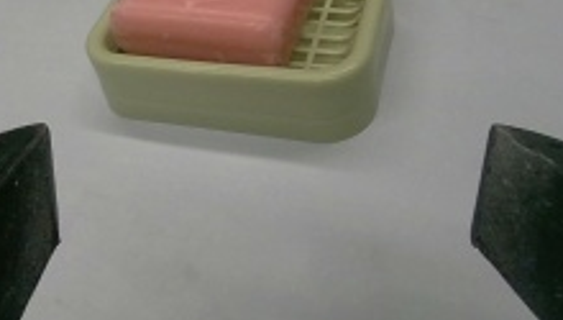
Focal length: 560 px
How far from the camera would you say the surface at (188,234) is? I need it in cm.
20.5
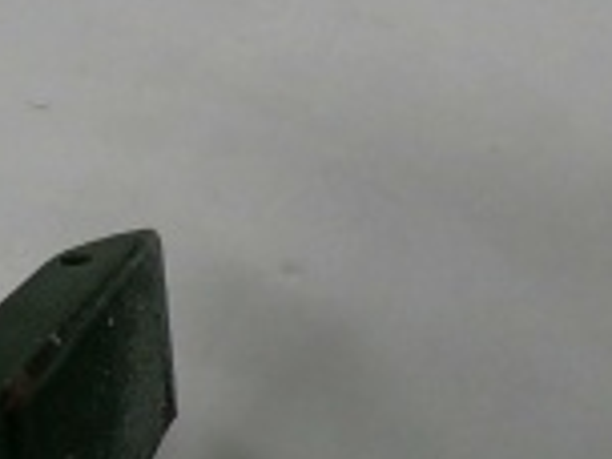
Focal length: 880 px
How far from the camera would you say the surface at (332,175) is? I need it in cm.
12.7
